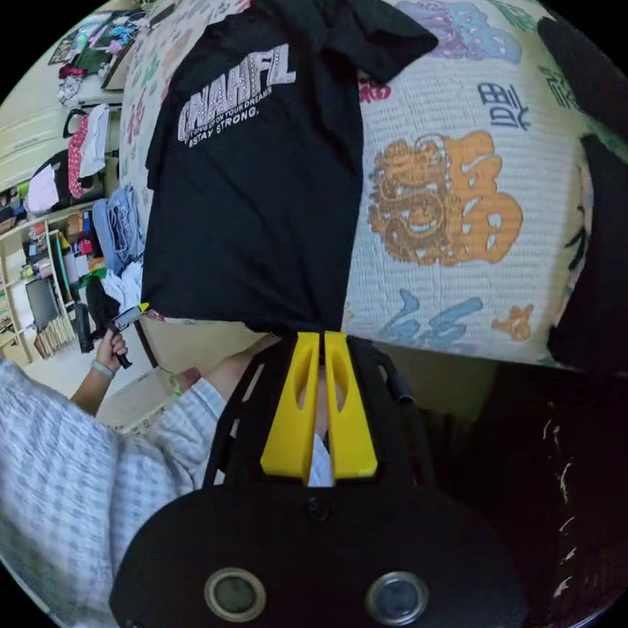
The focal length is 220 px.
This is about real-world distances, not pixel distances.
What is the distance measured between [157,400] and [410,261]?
2.825 m

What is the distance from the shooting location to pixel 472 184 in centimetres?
19.6

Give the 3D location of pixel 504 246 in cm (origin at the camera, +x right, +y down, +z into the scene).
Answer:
(22.4, -8.7, 20.1)

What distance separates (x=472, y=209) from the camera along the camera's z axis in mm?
207

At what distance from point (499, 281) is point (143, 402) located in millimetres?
3047

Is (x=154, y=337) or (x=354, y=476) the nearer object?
(x=354, y=476)

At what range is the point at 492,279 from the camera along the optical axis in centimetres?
22.1

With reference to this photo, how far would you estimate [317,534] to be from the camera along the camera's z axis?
35mm

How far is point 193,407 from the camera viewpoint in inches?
16.32

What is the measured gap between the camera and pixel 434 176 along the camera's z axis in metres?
0.216

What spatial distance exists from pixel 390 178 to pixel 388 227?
0.207 ft

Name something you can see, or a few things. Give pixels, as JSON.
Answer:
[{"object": "black t-shirt", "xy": [258, 190]}]

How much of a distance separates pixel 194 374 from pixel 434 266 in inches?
86.09

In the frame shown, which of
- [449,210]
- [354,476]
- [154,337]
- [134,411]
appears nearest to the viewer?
[354,476]

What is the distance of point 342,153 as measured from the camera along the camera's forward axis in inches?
9.70

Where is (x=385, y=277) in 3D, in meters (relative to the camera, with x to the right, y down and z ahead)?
(0.097, -0.052, 0.293)

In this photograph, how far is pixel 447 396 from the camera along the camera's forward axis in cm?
79.2

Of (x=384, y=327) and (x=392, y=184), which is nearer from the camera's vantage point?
(x=392, y=184)
